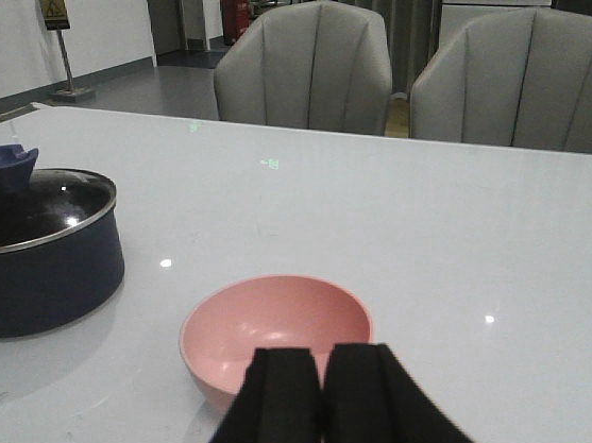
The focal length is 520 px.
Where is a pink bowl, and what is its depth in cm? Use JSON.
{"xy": [275, 324], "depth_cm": 42.7}
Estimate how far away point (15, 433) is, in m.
0.364
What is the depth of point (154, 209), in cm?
67.3
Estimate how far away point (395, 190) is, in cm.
71.8
